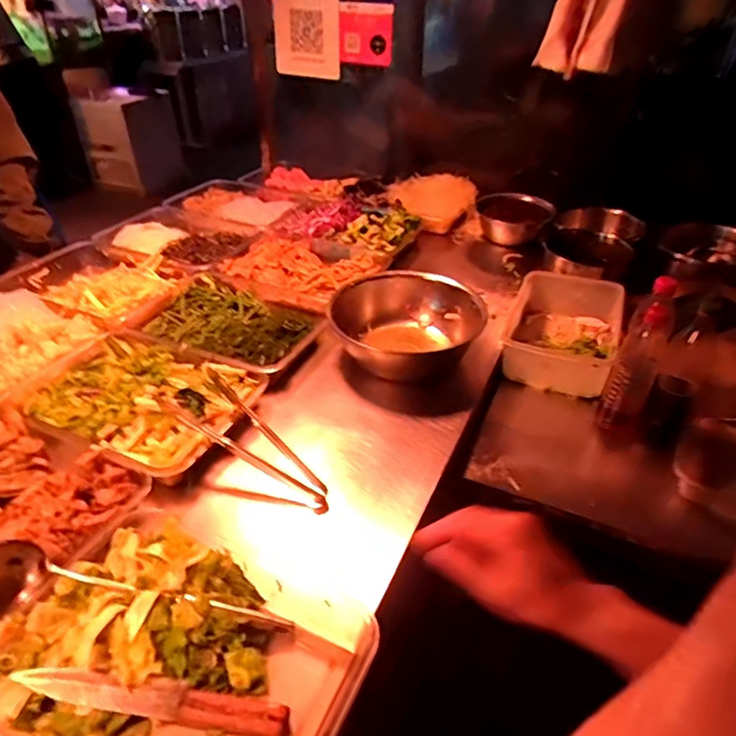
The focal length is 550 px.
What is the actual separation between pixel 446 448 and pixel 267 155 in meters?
1.19

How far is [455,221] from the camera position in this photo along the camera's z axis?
56.42 inches

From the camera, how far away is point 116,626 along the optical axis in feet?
1.84

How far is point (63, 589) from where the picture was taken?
1.961 ft

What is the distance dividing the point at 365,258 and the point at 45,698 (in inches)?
38.64

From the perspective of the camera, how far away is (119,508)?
26.86 inches

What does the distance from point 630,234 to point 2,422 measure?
4.813 ft

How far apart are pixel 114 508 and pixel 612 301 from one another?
1008mm

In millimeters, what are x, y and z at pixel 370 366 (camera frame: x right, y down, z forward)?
(5, -3, 961)

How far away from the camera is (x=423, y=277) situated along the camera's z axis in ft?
3.54

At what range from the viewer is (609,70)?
1215 mm

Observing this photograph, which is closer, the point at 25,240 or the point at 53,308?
the point at 53,308

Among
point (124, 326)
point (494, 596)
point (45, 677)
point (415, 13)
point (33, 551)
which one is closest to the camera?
point (494, 596)

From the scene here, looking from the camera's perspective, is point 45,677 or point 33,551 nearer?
point 45,677

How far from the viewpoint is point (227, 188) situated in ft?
5.09

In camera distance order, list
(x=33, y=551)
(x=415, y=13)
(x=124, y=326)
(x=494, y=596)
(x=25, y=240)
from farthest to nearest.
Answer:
(x=415, y=13), (x=25, y=240), (x=124, y=326), (x=33, y=551), (x=494, y=596)

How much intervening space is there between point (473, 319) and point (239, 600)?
64.5cm

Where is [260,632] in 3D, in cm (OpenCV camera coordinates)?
(-11.8, 29.2, 60.5)

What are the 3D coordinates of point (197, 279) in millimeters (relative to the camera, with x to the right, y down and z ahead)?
(-354, -185, 1139)

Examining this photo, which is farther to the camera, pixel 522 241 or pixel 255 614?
pixel 522 241

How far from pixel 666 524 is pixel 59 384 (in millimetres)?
962

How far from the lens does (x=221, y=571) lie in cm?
63.9

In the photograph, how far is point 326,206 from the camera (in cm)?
141.2
